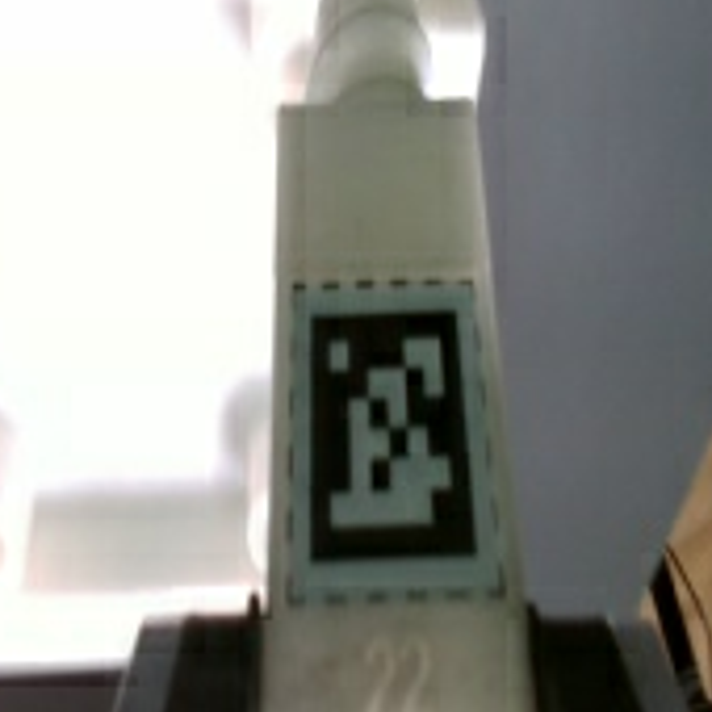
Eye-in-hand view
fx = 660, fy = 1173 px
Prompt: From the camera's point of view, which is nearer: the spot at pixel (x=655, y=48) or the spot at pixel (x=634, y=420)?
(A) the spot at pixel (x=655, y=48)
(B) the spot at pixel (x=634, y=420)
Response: A

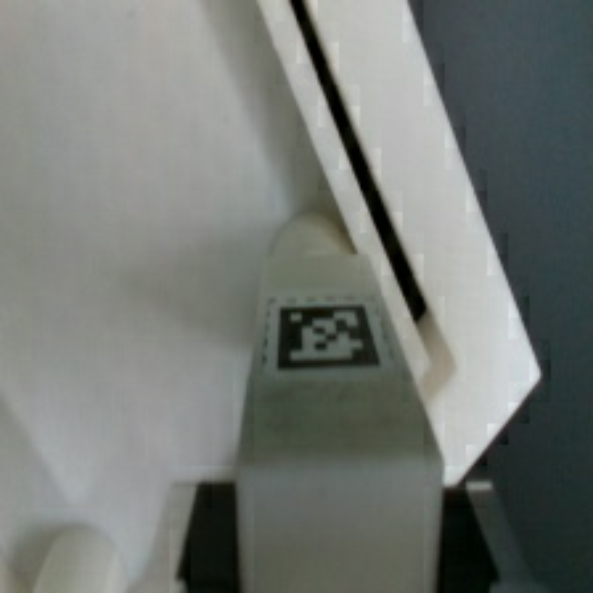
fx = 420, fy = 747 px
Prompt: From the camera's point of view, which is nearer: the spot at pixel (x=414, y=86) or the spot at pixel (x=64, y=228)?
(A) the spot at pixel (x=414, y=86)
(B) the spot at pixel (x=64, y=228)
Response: A

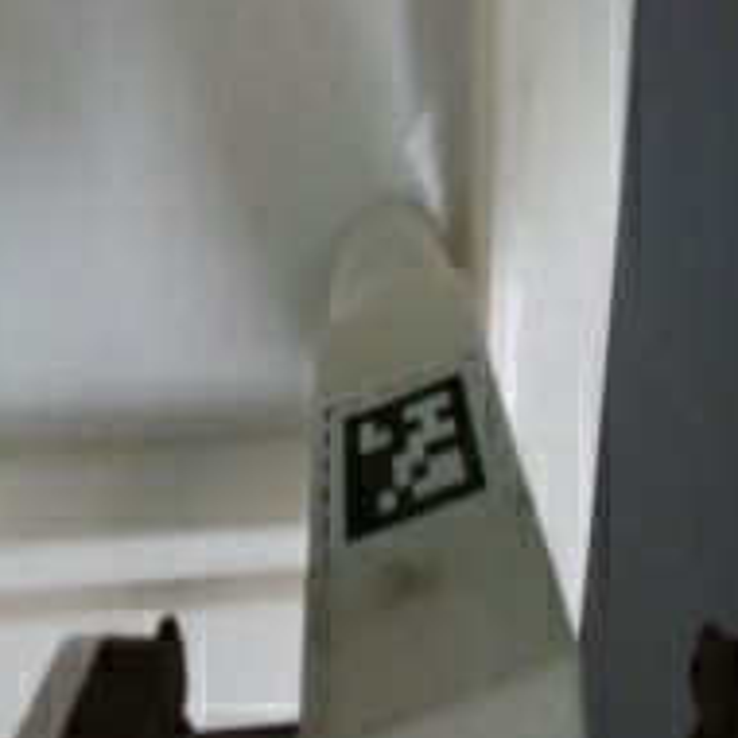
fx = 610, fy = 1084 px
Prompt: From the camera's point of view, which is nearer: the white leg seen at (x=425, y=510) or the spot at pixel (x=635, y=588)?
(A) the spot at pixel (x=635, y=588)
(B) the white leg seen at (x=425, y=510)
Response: B

